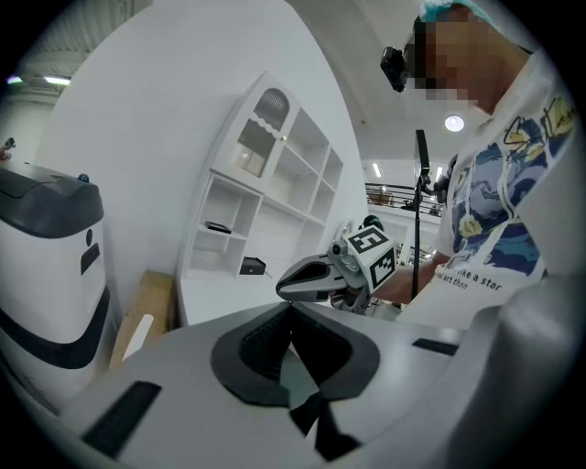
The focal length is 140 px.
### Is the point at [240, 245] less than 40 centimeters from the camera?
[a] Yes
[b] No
[b] No

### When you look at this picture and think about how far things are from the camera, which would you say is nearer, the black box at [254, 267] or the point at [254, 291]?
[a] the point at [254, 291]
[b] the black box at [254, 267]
[a] the point at [254, 291]

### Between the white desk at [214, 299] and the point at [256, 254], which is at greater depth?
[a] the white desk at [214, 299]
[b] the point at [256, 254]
[b] the point at [256, 254]

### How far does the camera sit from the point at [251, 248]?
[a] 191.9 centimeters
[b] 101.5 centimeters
[b] 101.5 centimeters

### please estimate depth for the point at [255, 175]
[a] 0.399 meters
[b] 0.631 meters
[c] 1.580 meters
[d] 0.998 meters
[b] 0.631 meters

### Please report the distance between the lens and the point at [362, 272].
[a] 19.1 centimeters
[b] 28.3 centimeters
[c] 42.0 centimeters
[a] 19.1 centimeters

